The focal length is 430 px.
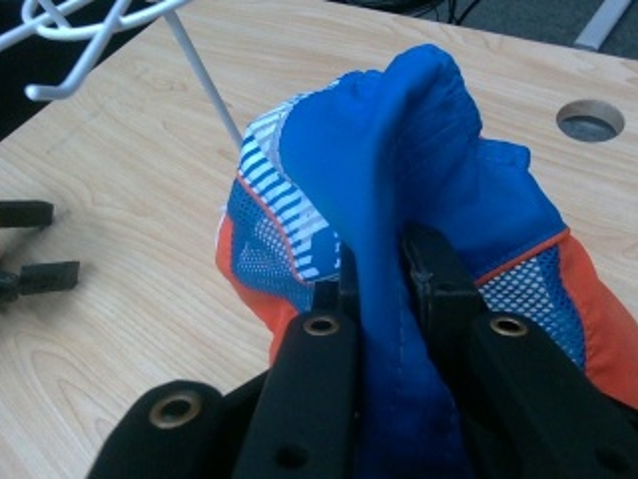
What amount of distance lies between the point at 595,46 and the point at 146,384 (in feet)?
4.73

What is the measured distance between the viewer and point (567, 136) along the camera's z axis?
13.14 inches

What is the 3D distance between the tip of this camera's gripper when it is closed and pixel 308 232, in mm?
22

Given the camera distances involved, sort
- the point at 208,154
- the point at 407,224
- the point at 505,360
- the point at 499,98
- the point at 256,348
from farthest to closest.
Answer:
the point at 208,154 → the point at 499,98 → the point at 256,348 → the point at 407,224 → the point at 505,360

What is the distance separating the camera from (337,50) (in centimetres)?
47.0

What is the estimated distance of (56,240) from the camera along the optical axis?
0.41 meters

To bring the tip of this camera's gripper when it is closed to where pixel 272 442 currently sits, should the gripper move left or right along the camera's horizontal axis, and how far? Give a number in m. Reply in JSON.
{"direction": "left", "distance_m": 0.021}

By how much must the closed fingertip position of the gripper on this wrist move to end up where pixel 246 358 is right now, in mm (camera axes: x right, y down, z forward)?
(-65, 75, 188)

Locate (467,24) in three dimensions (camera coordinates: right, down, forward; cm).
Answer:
(51.7, -74.6, 147.0)

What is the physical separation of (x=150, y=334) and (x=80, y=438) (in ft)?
0.25

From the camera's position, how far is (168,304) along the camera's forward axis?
33.9 centimetres

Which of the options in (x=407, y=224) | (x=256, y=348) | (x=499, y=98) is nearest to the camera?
(x=407, y=224)

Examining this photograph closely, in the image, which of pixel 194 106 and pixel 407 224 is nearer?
pixel 407 224

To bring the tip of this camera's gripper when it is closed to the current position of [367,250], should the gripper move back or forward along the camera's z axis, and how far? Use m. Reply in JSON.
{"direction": "back", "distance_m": 0.028}

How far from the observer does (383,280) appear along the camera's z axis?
0.266ft

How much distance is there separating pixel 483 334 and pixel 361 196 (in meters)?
0.04

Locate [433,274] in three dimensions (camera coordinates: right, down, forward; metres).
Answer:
(0.022, 0.007, 0.081)

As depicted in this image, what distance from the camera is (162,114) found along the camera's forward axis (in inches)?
18.83

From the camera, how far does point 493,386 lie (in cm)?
6.2

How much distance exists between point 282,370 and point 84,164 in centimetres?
47.4

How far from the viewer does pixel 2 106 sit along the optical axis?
4.077ft

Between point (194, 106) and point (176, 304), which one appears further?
point (194, 106)

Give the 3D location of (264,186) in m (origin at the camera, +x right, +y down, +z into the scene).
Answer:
(-0.016, -0.016, 0.131)

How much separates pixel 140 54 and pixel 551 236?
579 millimetres

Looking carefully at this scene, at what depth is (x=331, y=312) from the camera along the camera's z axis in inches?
3.04

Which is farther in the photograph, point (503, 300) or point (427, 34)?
point (427, 34)

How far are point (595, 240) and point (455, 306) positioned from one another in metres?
0.26
